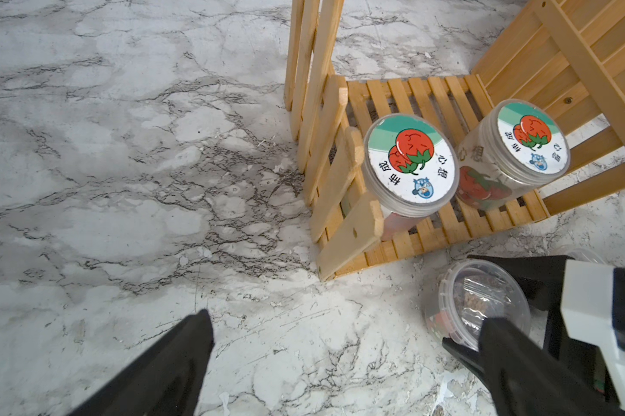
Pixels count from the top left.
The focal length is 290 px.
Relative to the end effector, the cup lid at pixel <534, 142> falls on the right.
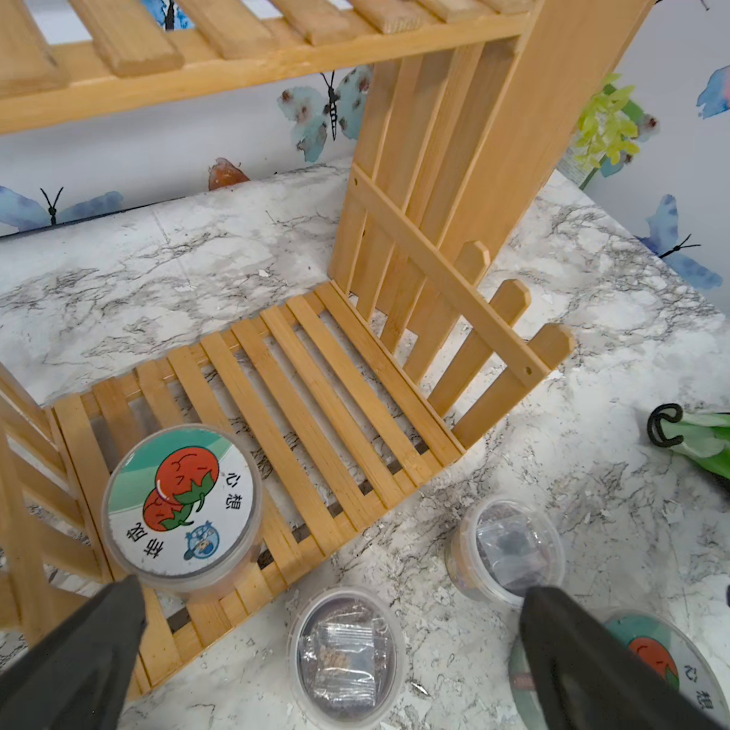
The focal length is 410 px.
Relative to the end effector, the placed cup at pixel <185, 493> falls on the left.
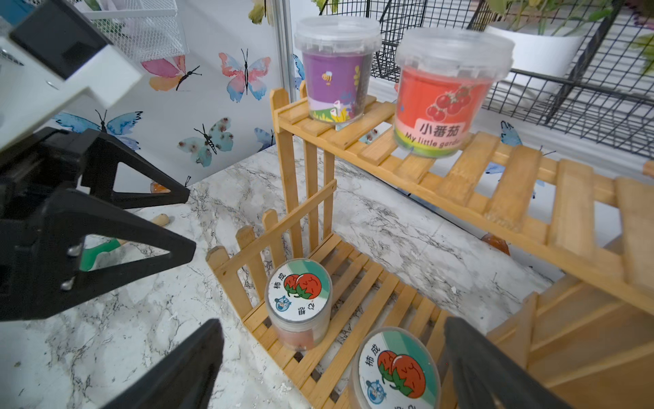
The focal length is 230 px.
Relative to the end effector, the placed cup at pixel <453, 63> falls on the right.
